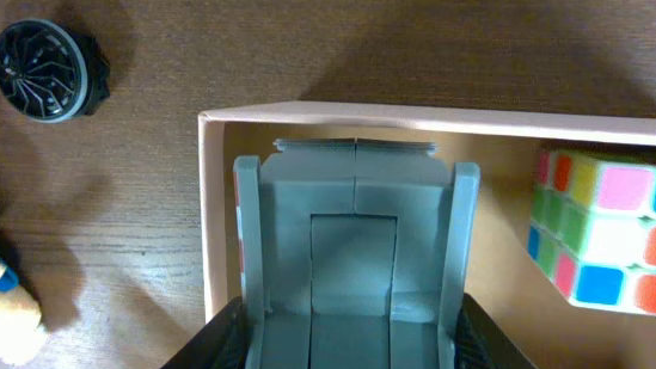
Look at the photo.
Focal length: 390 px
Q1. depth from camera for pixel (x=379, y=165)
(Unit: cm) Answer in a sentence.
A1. Measured from the camera, pixel (x=379, y=165) is 9.1 centimetres away.

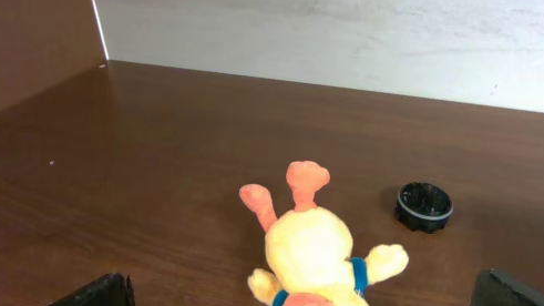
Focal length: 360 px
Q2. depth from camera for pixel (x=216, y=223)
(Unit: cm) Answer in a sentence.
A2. Measured from the camera, pixel (x=216, y=223) is 35.2 centimetres away.

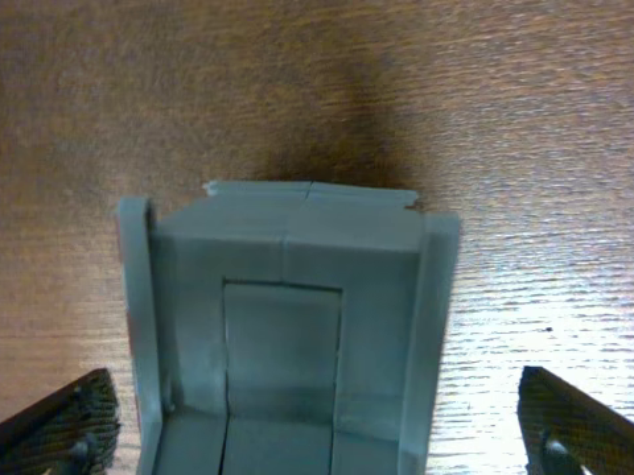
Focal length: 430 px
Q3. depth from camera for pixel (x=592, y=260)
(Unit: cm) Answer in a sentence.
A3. Measured from the camera, pixel (x=592, y=260) is 12.1 centimetres away.

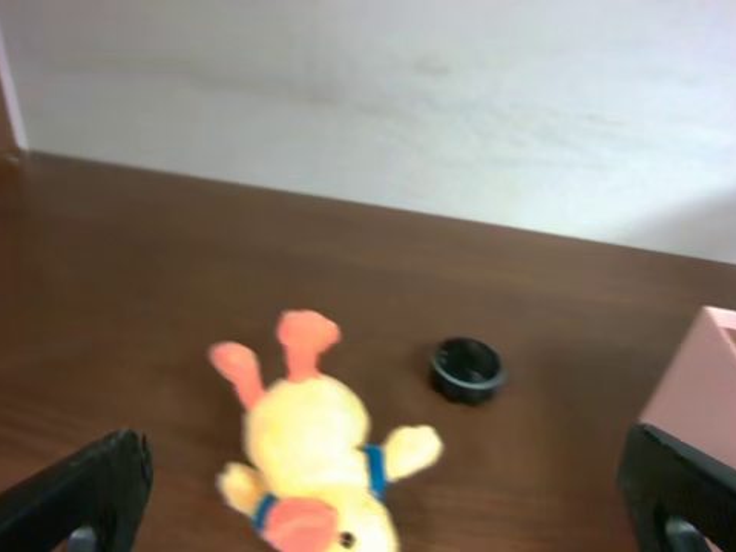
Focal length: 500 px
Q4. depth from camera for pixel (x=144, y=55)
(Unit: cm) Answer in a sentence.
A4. Measured from the camera, pixel (x=144, y=55) is 58.7 centimetres away.

